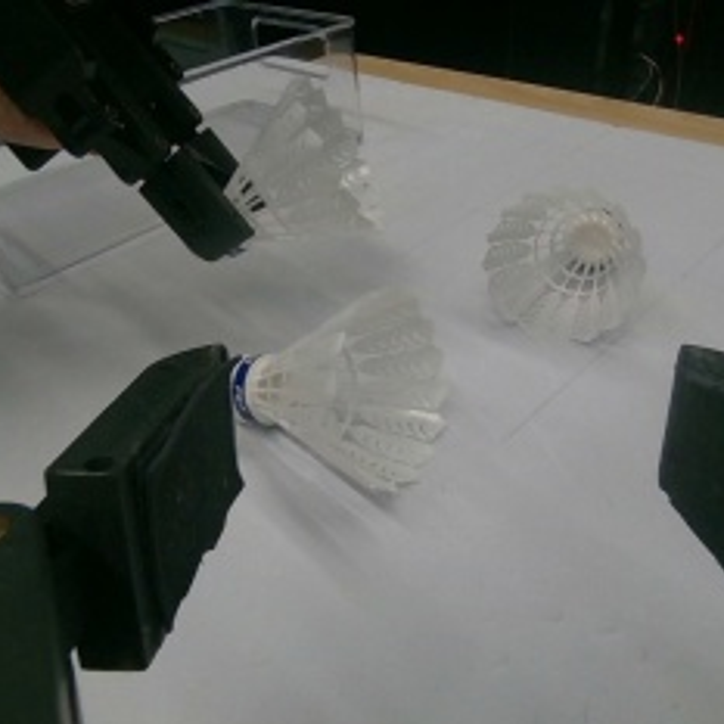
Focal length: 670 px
the white shuttlecock seen at (563, 259) real width: 6.1 cm.
sensor-to-white shuttlecock seen at (563, 259) distance: 26.4 cm.
